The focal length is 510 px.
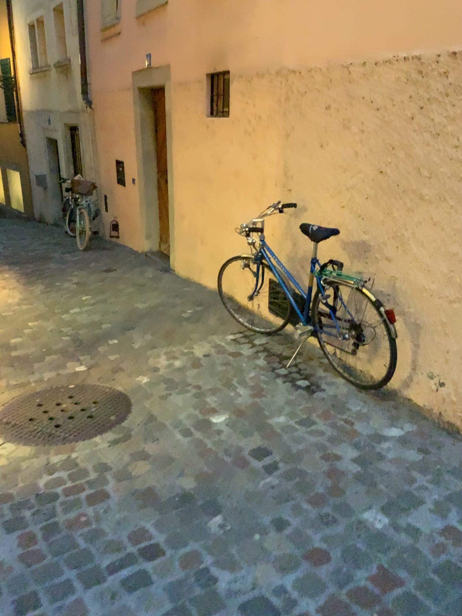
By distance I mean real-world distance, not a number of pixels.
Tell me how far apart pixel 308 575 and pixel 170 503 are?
606 mm

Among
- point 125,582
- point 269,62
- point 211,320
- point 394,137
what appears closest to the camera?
point 125,582

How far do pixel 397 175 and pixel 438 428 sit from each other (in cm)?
132

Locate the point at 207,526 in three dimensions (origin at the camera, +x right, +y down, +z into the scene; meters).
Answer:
(-0.09, 0.83, 1.89)

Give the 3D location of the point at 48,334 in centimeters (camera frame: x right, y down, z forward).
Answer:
(-143, 26, 405)

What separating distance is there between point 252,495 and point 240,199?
2.82 metres

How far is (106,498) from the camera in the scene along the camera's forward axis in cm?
205

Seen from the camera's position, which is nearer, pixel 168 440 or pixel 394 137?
pixel 168 440

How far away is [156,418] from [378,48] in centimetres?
229

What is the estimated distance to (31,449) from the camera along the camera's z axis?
7.86 ft

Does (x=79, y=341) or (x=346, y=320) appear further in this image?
(x=79, y=341)

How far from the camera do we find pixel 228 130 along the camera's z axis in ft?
14.5

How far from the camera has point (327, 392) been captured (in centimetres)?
302

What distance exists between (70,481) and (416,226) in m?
2.03

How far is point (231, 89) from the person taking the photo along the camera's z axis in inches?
168

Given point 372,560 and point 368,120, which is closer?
point 372,560

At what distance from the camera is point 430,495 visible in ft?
6.83

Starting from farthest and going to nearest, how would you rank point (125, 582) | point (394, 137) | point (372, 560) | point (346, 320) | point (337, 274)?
point (346, 320)
point (337, 274)
point (394, 137)
point (372, 560)
point (125, 582)

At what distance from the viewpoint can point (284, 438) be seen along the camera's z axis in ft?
8.28

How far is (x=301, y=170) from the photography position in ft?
11.5

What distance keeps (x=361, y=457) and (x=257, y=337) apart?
1.68 m

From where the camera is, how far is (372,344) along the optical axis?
3.03 meters

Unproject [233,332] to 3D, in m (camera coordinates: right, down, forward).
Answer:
(0.03, 0.24, 4.03)
